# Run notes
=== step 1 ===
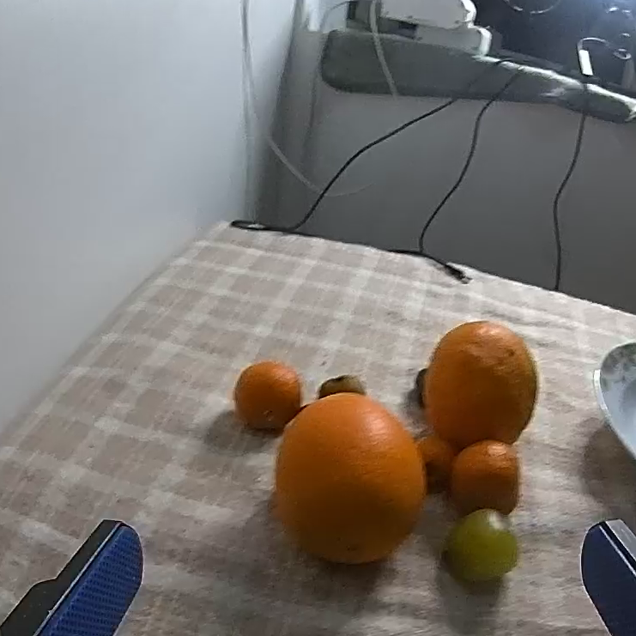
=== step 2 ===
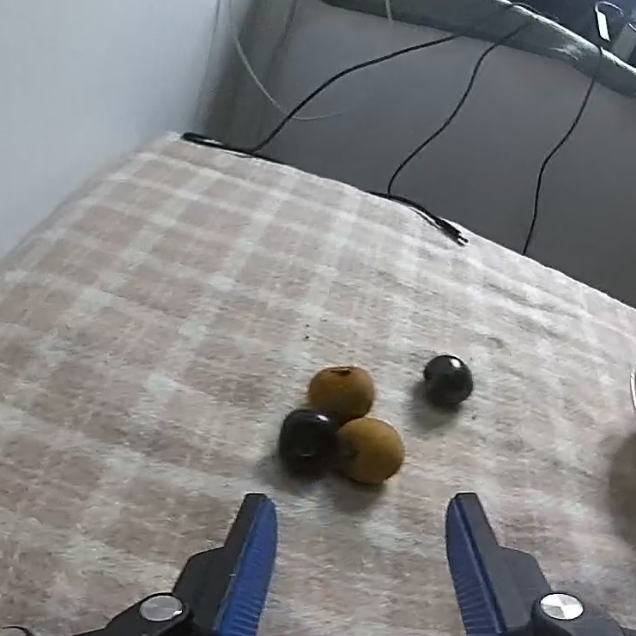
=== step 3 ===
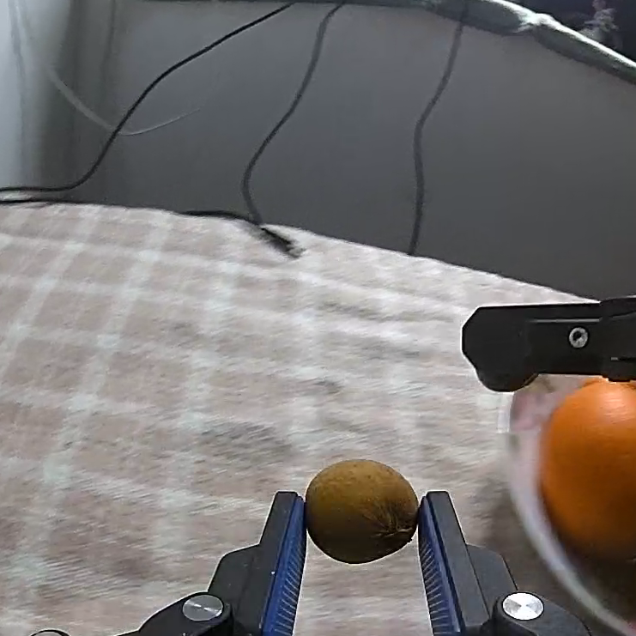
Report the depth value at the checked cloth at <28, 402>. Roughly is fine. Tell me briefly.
About 19 centimeters from the camera.
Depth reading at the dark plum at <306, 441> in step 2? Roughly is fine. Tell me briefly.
The camera is 19 centimeters from the dark plum at <306, 441> in step 2.
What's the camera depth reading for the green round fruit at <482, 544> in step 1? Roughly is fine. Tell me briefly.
The camera is 22 centimeters from the green round fruit at <482, 544> in step 1.
